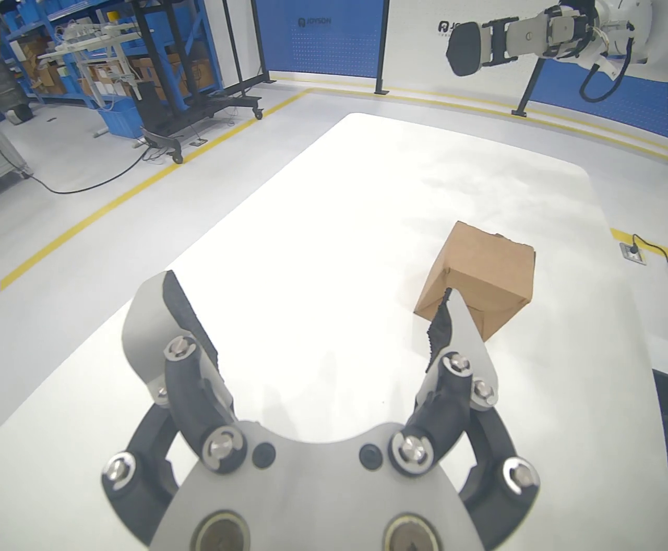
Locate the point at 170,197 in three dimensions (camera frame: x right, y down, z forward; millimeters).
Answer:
(-939, -519, 1540)

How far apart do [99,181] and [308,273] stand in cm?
221.6

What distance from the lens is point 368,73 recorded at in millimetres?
2605

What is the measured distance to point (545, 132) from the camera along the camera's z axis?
201.4 centimetres

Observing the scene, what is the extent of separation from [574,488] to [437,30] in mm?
3203

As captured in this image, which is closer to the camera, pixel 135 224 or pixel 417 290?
pixel 417 290

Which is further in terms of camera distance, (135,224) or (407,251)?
(135,224)

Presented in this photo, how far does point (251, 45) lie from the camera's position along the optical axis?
279.1 centimetres

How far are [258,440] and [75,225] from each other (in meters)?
2.001

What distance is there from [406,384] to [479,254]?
14.3 centimetres

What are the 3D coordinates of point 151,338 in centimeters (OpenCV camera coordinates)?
(-5.3, 1.8, 7.7)

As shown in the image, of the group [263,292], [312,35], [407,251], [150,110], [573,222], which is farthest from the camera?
[312,35]

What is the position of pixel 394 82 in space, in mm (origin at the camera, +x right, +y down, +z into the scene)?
(802, -2117, 2574)

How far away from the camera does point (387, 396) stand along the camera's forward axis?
23.1cm

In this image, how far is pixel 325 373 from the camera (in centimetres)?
24.4

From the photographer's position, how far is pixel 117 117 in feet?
6.767

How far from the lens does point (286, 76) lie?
118.91 inches

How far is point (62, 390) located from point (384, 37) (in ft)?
10.993

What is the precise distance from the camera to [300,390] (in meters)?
0.233

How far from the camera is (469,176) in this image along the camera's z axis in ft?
1.589

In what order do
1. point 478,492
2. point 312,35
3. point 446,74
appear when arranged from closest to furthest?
1. point 478,492
2. point 446,74
3. point 312,35

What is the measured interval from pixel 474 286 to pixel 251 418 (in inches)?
9.15

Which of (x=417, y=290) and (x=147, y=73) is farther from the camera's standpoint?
(x=147, y=73)
